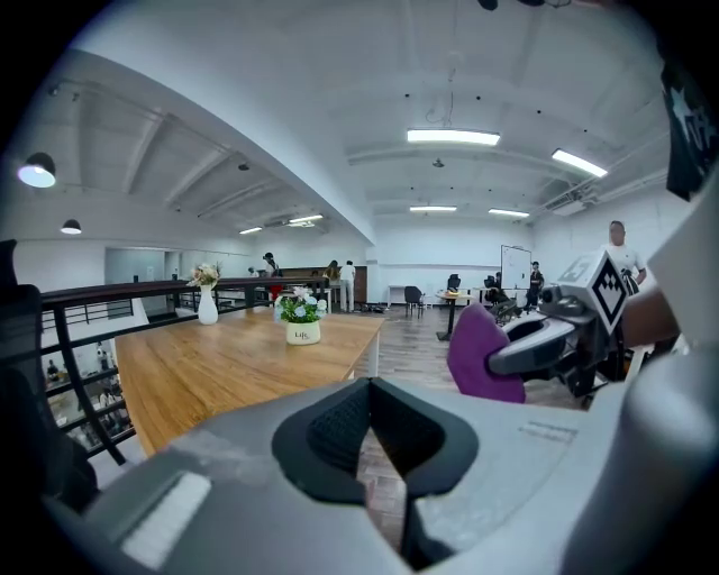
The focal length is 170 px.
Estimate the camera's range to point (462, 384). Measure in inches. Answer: 7.2 inches.
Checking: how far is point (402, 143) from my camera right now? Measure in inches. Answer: 97.4 inches.
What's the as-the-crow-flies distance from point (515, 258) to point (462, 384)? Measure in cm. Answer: 412.6 centimeters.
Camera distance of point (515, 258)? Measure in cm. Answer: 284.3 centimeters.
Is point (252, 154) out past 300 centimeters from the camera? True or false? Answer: False.
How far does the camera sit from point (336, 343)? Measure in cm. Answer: 59.5 centimeters.
